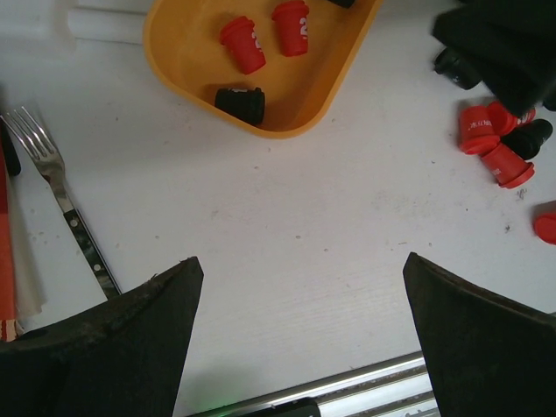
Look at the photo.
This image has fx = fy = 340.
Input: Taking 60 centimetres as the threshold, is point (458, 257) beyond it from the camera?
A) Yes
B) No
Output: B
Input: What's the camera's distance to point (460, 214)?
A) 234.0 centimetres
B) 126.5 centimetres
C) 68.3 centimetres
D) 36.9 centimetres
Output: D
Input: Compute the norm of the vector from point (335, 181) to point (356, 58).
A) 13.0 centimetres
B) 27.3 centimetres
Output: A
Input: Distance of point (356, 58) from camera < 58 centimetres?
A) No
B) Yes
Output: B
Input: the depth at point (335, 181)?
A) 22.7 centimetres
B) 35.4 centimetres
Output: B
